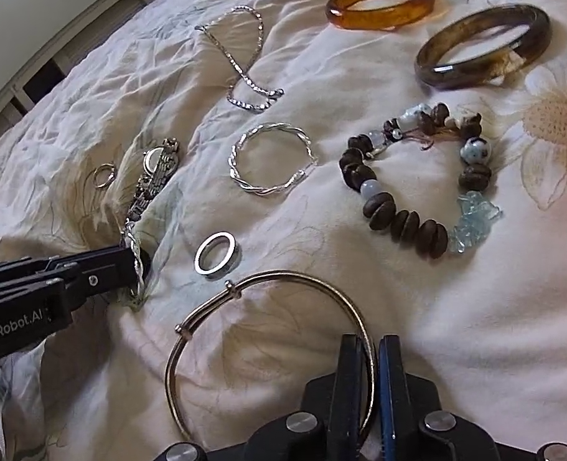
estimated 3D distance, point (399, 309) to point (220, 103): 7 inches
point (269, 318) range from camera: 5 inches
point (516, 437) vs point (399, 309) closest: point (516, 437)
